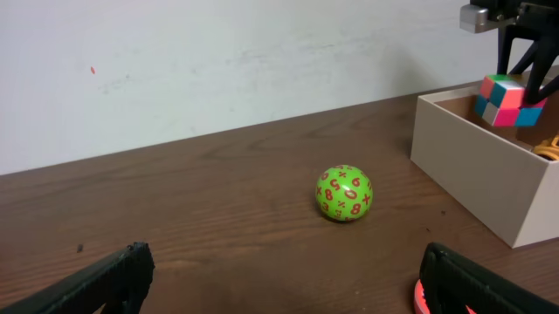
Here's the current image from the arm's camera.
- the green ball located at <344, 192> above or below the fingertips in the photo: above
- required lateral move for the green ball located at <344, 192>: right
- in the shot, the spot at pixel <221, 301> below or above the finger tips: below
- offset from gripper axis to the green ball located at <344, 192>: 0.069 m to the right / 0.098 m down
